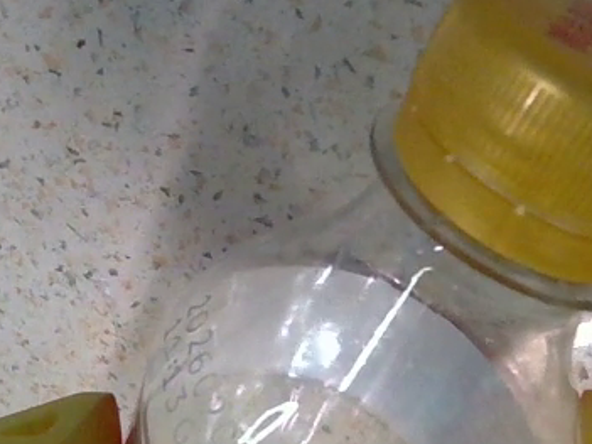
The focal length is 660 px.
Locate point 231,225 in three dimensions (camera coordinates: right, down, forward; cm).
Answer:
(-1.2, 0.1, 12.9)

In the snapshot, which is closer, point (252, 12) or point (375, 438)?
point (375, 438)

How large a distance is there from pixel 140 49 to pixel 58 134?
0.031 m

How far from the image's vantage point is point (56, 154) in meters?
0.139

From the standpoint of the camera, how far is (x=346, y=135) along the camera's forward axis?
0.357ft

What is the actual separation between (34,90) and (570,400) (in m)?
0.111

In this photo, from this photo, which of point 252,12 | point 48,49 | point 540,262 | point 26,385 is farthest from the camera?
point 26,385

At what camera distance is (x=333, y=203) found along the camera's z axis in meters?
0.117

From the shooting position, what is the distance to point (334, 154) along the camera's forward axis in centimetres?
11.1

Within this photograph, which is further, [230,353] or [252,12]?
[252,12]

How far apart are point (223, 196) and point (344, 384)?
0.058m

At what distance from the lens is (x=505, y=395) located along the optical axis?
7.7 centimetres

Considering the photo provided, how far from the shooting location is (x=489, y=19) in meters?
0.069

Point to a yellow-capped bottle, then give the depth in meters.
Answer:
(336, 345), 0.078 meters

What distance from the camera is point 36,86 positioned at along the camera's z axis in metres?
0.132

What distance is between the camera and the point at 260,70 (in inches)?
4.29

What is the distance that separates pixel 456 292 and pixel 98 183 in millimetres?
86

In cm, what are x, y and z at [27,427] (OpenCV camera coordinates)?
(-3.2, 2.5, 8.4)
